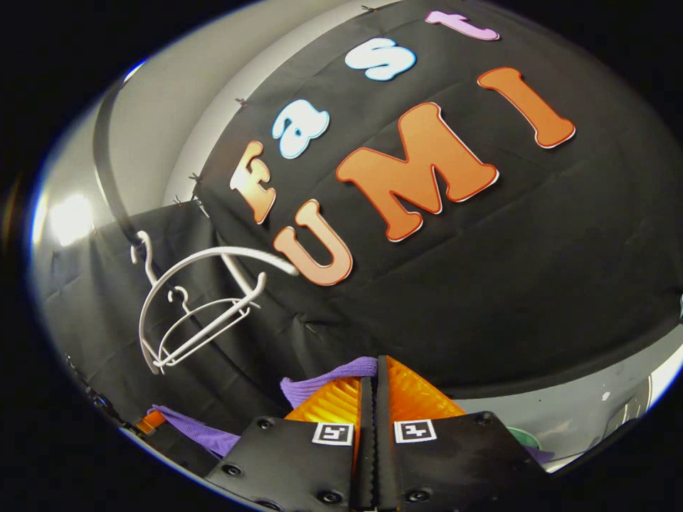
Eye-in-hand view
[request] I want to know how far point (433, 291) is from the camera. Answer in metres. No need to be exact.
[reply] 0.69 m
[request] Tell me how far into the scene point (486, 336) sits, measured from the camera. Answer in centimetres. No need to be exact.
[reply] 65 cm
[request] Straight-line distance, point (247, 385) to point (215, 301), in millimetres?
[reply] 411 mm
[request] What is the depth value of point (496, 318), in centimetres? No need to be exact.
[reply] 60 cm
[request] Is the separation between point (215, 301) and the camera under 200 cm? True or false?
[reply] True
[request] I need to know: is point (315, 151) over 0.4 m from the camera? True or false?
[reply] True
